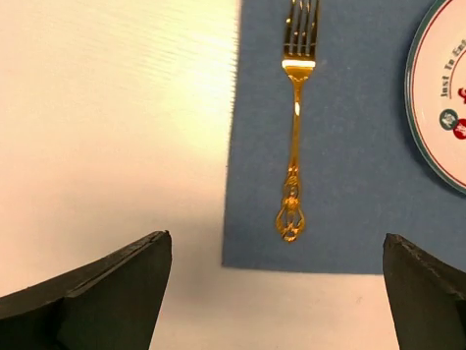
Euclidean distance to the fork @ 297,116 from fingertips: 19.7 centimeters
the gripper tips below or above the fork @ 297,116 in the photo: below
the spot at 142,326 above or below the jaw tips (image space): below
